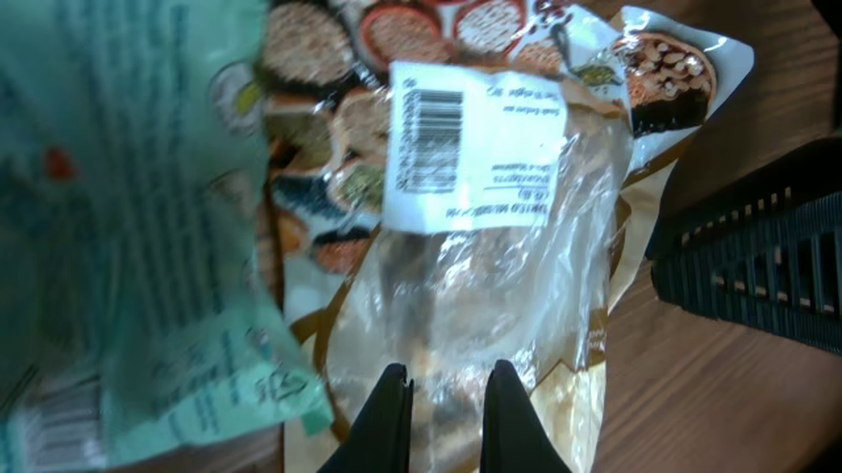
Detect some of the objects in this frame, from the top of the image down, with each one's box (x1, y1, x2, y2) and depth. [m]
1. clear plastic food bag: [314, 80, 632, 472]; 0.119 m
2. black plastic basket: [647, 138, 842, 355]; 0.124 m

